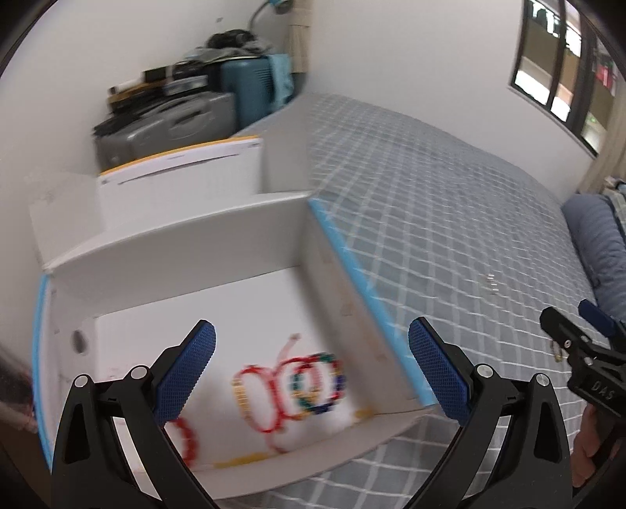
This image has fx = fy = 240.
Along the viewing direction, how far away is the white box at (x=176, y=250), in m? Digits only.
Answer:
0.228
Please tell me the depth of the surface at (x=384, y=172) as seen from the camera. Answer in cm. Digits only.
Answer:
62.0
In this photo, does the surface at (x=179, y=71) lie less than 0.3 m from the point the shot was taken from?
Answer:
No
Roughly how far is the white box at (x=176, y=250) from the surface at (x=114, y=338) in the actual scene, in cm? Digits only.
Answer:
16.6
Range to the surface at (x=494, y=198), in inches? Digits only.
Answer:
26.2
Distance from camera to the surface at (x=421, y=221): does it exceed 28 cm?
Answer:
Yes
